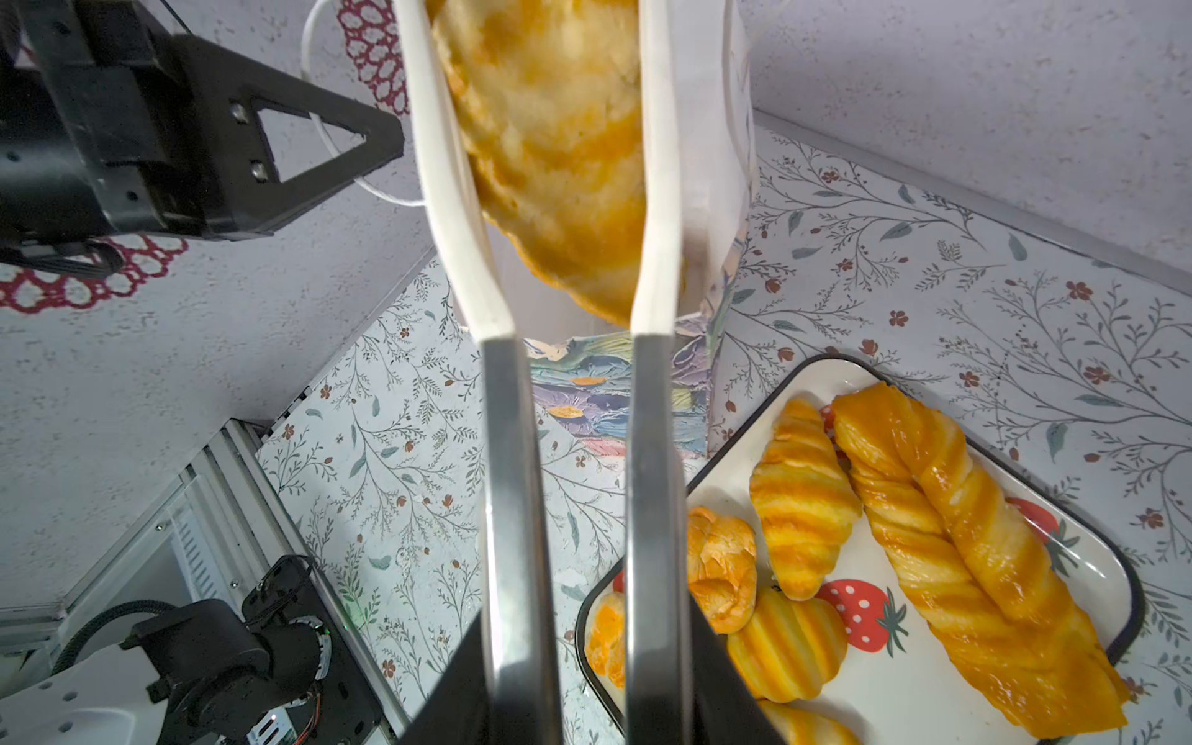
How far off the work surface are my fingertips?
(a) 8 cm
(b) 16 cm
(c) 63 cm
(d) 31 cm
d
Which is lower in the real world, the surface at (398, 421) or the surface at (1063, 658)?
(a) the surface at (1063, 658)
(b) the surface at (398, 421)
b
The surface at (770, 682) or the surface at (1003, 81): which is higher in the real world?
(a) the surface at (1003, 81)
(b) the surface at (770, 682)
a
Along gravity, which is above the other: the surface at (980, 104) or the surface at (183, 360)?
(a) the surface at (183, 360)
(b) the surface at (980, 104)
a
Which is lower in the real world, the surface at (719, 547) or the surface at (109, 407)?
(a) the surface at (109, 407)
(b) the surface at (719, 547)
b
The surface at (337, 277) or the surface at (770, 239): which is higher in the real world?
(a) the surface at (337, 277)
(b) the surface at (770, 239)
a
